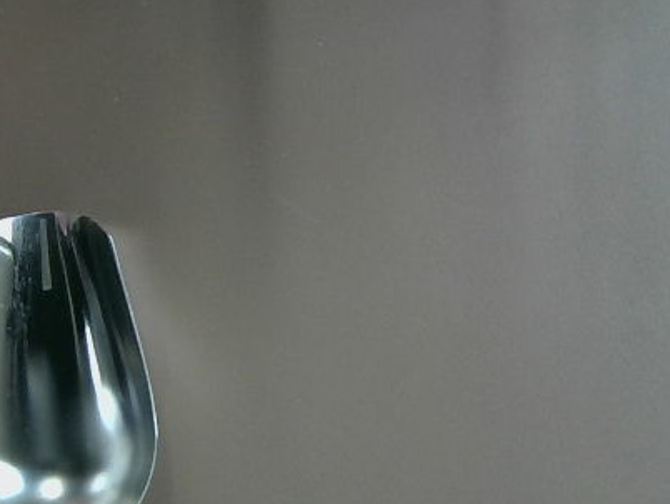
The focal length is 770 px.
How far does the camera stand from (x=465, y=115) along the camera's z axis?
1.218 ft

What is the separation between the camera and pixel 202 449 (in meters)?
0.366

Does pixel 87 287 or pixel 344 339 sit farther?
pixel 344 339

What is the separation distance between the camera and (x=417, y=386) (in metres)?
0.374

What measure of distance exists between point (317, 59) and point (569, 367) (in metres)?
0.193

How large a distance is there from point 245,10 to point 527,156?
15.1 cm

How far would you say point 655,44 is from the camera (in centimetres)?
37.8

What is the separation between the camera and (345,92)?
0.366m

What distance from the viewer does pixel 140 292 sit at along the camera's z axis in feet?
1.187

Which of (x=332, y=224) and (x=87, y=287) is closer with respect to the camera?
(x=87, y=287)

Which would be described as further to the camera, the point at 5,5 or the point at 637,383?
the point at 637,383

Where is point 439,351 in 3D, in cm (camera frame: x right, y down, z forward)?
(5.0, 4.8, 37.4)

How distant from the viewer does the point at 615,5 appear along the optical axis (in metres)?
0.376

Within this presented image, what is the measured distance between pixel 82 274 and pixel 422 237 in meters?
0.159

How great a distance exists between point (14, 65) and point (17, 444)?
0.171m

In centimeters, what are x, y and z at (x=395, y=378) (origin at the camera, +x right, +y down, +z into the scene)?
(2.9, 6.1, 37.3)

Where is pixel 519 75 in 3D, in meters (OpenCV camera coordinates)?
(0.088, -0.084, 0.373)

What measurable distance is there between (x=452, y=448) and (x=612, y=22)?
0.220m

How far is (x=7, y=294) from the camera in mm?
339

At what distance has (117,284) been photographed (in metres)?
0.341

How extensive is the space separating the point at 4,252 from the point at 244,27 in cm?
15.0
